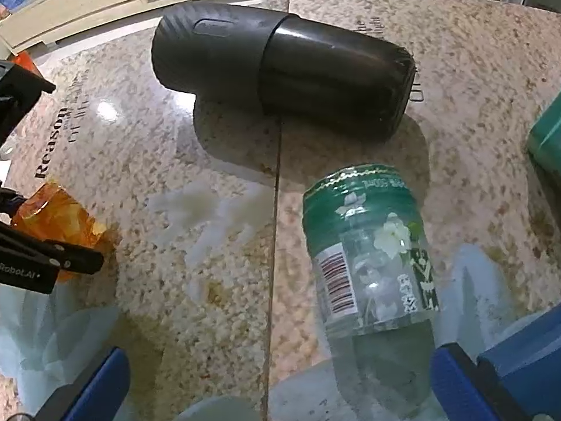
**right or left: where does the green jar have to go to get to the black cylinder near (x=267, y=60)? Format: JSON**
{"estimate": "left"}

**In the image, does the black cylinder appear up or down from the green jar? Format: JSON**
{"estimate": "up"}

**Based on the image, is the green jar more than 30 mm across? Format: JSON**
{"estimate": true}

